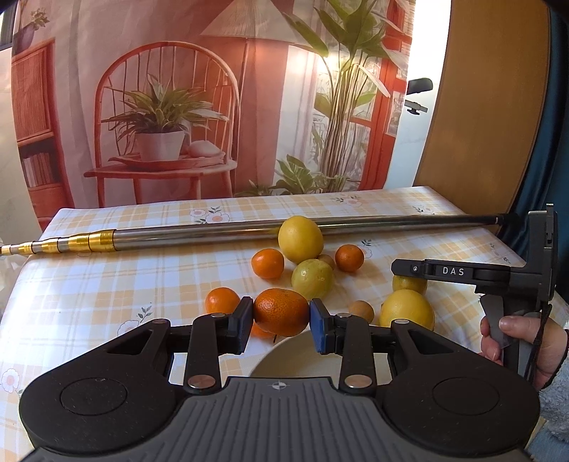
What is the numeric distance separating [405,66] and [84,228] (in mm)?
914

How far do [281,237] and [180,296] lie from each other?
14.0 centimetres

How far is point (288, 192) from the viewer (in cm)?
82.3

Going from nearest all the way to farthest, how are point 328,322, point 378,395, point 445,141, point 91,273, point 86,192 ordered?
point 378,395 → point 328,322 → point 91,273 → point 445,141 → point 86,192

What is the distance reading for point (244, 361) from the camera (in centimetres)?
22.6

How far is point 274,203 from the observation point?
1.585 feet

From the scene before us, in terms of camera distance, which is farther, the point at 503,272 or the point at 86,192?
the point at 86,192

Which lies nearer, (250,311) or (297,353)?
(250,311)

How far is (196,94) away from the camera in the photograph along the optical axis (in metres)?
0.589

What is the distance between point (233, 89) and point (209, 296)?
571 millimetres

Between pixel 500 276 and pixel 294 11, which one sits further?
pixel 294 11

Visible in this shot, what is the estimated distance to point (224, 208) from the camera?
0.450 m

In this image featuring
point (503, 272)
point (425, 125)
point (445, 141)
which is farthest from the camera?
point (425, 125)

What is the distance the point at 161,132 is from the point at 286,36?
0.418 m

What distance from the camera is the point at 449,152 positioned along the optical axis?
600 millimetres

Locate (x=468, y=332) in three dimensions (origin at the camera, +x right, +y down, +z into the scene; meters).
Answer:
(0.241, 0.117, 0.262)

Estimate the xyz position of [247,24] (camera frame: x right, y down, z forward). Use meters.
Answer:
(-0.079, -0.536, 0.497)

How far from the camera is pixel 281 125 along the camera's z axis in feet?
2.279

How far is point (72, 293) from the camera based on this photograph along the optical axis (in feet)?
0.819

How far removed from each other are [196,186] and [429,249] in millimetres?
627

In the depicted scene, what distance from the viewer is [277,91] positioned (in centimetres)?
63.0

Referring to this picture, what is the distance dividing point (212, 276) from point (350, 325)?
0.243m

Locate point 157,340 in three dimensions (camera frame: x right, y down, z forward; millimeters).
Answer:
(-41, 34, 78)
